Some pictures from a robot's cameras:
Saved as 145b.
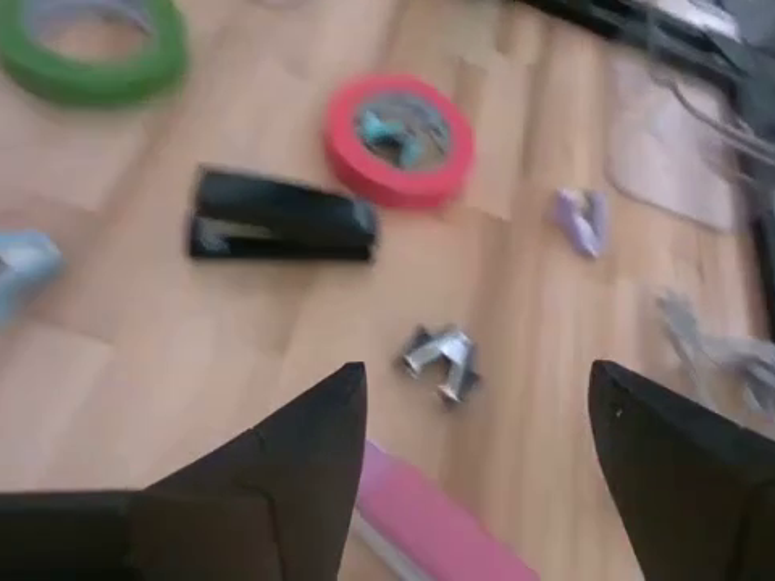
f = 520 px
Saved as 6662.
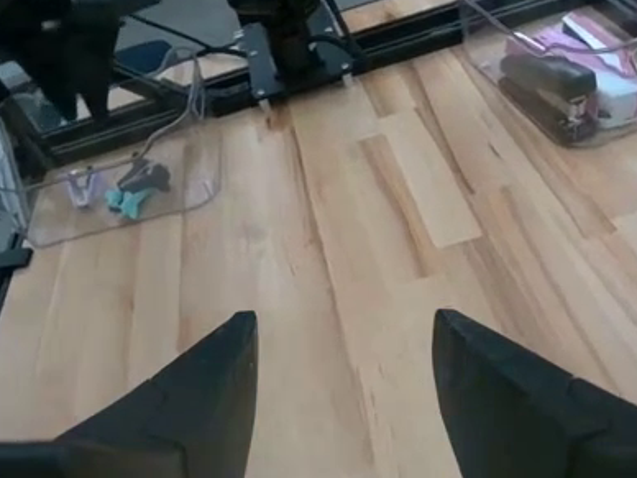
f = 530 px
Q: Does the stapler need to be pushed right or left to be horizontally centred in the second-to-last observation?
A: right
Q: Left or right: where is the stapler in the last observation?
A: right
